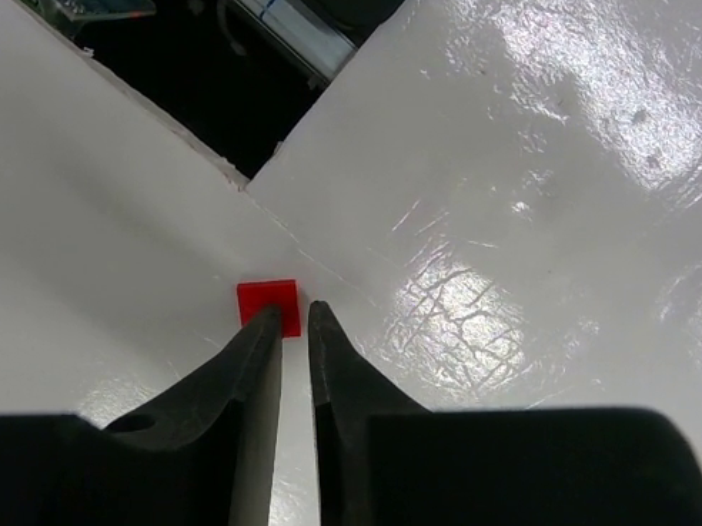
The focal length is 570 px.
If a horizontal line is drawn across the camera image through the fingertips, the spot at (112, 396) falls below it.
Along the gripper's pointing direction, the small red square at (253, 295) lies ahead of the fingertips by 7 mm.
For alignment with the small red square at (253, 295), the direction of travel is left.
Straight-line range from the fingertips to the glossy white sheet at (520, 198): 66 mm.
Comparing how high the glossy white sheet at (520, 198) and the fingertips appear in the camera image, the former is higher.
